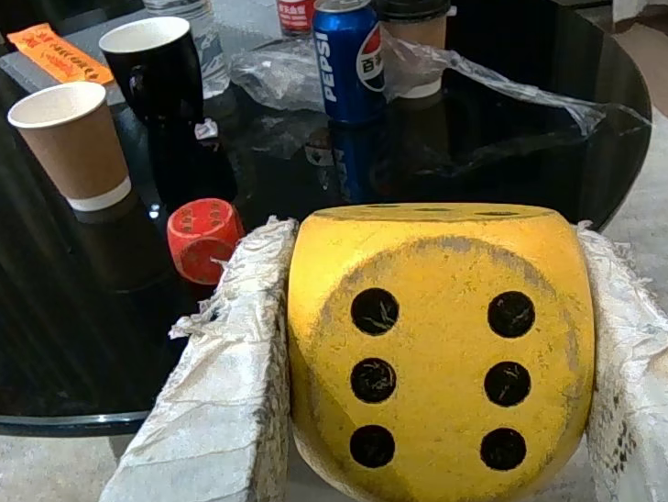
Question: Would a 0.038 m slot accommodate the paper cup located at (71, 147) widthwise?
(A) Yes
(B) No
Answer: (B)

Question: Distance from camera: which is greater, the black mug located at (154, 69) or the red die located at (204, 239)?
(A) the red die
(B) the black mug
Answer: (B)

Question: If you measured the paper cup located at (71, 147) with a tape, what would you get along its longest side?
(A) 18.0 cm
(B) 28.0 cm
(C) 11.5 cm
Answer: (C)

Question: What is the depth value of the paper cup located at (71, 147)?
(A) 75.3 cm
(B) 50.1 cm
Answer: (B)

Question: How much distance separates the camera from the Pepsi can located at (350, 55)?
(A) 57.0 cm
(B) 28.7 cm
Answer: (A)

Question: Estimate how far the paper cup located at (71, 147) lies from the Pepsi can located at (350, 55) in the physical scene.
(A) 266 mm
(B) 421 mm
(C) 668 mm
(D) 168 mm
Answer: (A)

